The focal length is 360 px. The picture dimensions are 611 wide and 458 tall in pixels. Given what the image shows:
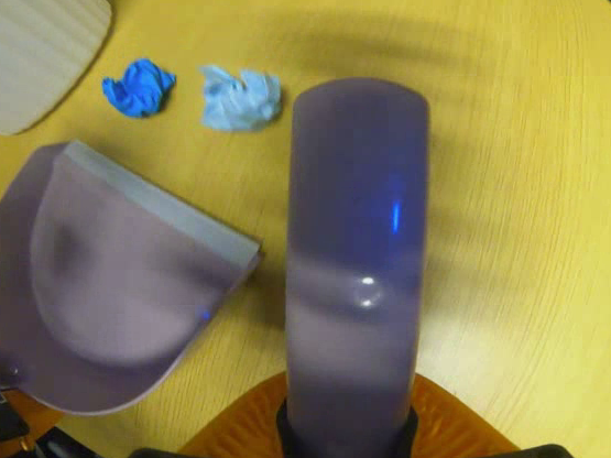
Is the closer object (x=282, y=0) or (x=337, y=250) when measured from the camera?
(x=337, y=250)

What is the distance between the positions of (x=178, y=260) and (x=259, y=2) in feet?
0.698

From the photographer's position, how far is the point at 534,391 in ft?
0.523

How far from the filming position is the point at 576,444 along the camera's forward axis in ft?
0.491

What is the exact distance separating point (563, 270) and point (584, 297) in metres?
0.027

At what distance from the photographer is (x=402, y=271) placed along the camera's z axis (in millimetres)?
83

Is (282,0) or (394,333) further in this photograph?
(282,0)

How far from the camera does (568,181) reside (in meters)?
0.168

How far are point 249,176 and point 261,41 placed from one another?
4.26 inches

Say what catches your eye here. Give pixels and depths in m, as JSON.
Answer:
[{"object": "broom", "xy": [356, 248], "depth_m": 0.081}, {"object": "dustpan", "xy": [105, 303], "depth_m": 0.207}]

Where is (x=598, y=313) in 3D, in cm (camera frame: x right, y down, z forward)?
(18.1, 6.0, 15.8)

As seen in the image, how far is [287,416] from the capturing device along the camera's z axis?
9.9 cm

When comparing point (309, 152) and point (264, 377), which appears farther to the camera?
point (264, 377)

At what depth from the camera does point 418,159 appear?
0.276 feet

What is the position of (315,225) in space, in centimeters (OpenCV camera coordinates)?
(0.2, -0.1, 8.5)

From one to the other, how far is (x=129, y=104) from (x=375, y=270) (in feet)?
0.653

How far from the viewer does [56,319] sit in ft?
0.696

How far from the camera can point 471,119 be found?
0.595 ft
